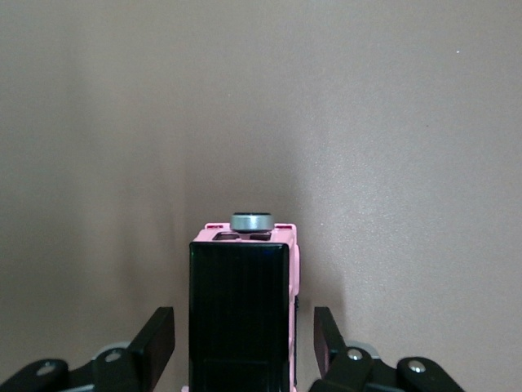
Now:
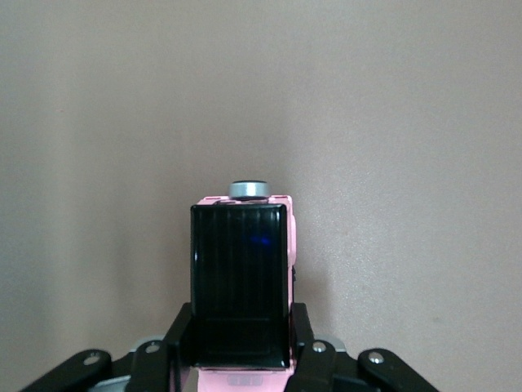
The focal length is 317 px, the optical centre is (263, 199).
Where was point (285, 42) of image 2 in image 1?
out of view
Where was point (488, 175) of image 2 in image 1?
out of view
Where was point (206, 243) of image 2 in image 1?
moved
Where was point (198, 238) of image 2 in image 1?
moved
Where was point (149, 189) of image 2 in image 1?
out of view
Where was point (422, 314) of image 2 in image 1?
out of view
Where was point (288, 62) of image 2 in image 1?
out of view
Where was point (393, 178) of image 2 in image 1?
out of view
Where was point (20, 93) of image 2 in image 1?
out of view
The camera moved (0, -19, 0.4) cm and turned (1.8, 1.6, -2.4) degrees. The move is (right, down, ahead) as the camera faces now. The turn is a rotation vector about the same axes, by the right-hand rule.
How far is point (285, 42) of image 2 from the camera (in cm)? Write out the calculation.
In image 1: out of view, so can't triangulate
Estimated depth ≈ 19.2 cm
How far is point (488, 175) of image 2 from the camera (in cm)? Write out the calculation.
In image 1: out of view, so can't triangulate
Estimated depth ≈ 18.1 cm
